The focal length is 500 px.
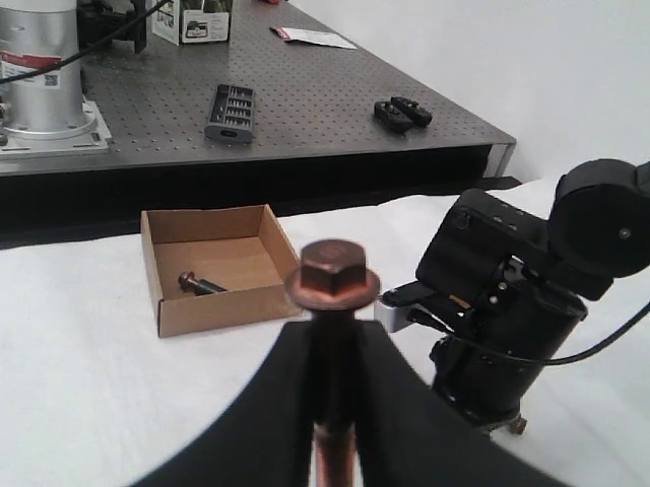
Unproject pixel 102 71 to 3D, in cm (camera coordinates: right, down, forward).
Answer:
(-38.0, -25.6, 85.9)

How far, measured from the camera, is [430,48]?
1176mm

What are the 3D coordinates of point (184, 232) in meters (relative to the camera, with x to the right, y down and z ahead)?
(-0.170, 0.013, 0.606)

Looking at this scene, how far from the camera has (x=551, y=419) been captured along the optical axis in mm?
486

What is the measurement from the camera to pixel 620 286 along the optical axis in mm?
710

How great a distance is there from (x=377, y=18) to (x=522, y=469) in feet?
4.600

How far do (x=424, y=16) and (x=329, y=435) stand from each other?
3.983 ft

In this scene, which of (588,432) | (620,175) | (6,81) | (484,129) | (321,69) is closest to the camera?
(620,175)

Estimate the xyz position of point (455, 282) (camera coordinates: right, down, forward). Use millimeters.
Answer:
(90, 42, 347)

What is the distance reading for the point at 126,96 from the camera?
0.795 metres

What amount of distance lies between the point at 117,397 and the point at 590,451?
1.386 feet

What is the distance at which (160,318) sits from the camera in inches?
18.51

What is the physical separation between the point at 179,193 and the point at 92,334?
9.66 inches

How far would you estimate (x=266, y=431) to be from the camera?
2.86 inches

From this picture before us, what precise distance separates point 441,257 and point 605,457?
0.918ft

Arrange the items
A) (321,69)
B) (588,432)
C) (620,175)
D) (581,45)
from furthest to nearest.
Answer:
(321,69) > (581,45) > (588,432) > (620,175)

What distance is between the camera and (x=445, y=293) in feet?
1.161

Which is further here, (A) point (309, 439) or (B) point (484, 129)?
(B) point (484, 129)

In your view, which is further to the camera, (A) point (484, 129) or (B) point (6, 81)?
(A) point (484, 129)

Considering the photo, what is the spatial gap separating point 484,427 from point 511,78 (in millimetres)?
795

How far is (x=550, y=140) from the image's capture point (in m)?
0.930

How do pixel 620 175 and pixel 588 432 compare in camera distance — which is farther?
pixel 588 432

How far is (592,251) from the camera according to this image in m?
0.298
